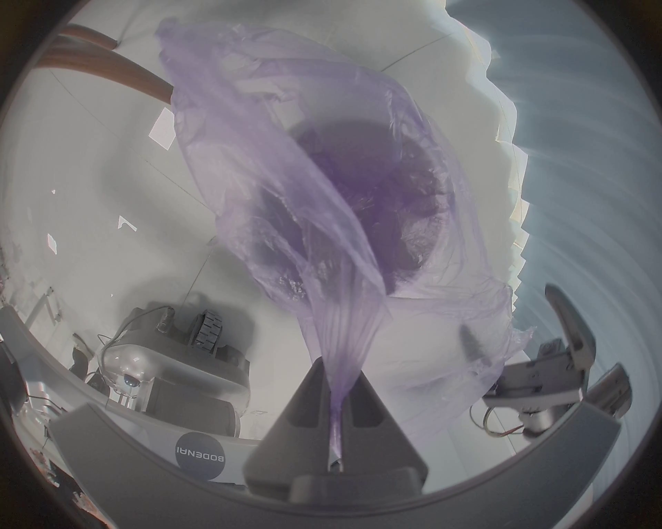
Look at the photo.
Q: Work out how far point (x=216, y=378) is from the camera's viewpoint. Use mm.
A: 346 mm
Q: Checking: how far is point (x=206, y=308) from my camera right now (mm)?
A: 487 mm
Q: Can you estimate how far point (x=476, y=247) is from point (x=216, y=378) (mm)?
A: 931 mm
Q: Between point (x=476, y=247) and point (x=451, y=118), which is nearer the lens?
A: Point (x=451, y=118)
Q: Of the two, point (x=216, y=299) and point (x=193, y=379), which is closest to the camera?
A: Point (x=193, y=379)
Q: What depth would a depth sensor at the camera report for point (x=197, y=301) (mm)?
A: 467 mm
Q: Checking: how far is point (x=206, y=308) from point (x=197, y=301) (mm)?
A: 35 mm
